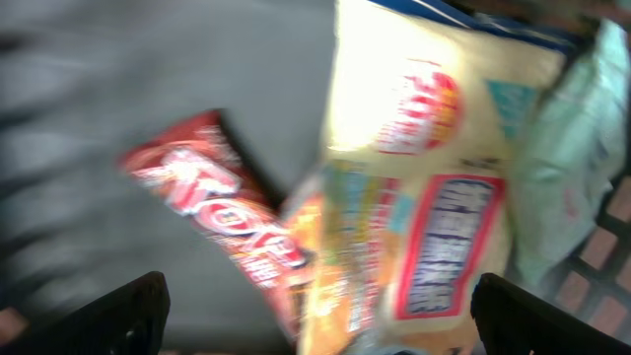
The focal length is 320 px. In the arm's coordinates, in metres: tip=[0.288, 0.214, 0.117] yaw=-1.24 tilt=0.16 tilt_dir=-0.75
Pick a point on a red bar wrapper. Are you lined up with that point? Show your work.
Red bar wrapper: at (187, 166)
Where the gripper would land: (293, 173)
Offset right in the picture ≈ -0.053 m
Offset up in the picture ≈ 0.012 m
Picture right, in the arm's axes = (cos(yaw), sin(yaw)) = (cos(-1.24), sin(-1.24)) = (0.325, -0.946)
Picture up, in the arm's axes = (-sin(yaw), cos(yaw)) = (0.946, 0.325)
Move = offset right × picture right + offset up × picture up = -0.053 × (0.325, -0.946) + 0.012 × (0.946, 0.325) = (-0.006, 0.054) m
New position = tip + move = (0.288, 0.214) + (-0.006, 0.054) = (0.282, 0.268) m
Distance to move = √((-0.006)² + 0.054²) = 0.054 m
Lined up (within 0.02 m)? 0.054 ≥ 0.02, so no
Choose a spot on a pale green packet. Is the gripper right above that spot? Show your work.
Pale green packet: at (570, 148)
Where the gripper would land: (293, 173)
Offset right in the picture ≈ 0.121 m
Offset up in the picture ≈ 0.028 m
Picture right, in the arm's axes = (cos(yaw), sin(yaw)) = (cos(-1.24), sin(-1.24)) = (0.325, -0.946)
Picture up, in the arm's axes = (-sin(yaw), cos(yaw)) = (0.946, 0.325)
Move = offset right × picture right + offset up × picture up = 0.121 × (0.325, -0.946) + 0.028 × (0.946, 0.325) = (0.066, -0.105) m
New position = tip + move = (0.288, 0.214) + (0.066, -0.105) = (0.354, 0.109) m
Distance to move = √(0.066² + (-0.105)²) = 0.124 m
Lined up (within 0.02 m)? 0.124 ≥ 0.02, so no
